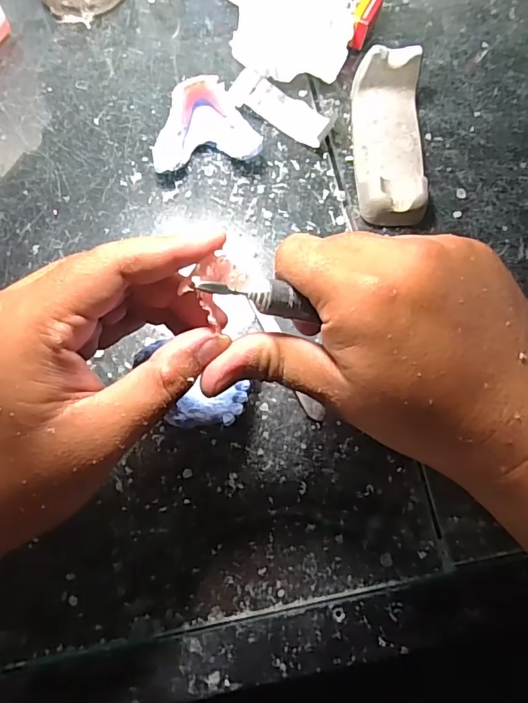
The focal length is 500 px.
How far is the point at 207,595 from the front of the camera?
0.931 feet

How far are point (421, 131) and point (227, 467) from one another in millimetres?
282

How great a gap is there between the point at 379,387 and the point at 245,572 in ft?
0.489

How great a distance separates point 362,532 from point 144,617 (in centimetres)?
13.0

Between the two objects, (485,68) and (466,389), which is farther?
(485,68)

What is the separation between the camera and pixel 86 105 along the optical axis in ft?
1.195

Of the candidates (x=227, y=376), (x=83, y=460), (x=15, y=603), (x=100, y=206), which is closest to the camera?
(x=83, y=460)

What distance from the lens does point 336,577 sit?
0.291 meters

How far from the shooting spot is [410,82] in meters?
0.360

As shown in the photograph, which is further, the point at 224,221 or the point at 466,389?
the point at 224,221

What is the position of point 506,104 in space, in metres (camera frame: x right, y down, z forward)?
(0.188, -0.192, 0.387)

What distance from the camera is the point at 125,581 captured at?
11.10 inches

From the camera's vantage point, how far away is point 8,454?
0.606 ft

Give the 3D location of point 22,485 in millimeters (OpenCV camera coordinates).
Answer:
(-91, 51, 189)

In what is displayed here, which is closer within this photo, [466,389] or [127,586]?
[466,389]

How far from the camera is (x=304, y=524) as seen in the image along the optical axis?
297mm

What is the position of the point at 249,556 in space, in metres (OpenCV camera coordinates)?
(-0.008, 0.116, 0.290)

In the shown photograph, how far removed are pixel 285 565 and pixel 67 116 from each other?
0.345m

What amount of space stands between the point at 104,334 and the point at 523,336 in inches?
7.56

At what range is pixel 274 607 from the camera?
286mm

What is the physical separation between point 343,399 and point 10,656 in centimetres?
22.7

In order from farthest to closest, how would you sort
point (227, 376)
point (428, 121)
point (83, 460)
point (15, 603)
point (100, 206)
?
point (428, 121) → point (100, 206) → point (15, 603) → point (227, 376) → point (83, 460)

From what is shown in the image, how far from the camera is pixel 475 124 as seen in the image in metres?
0.380
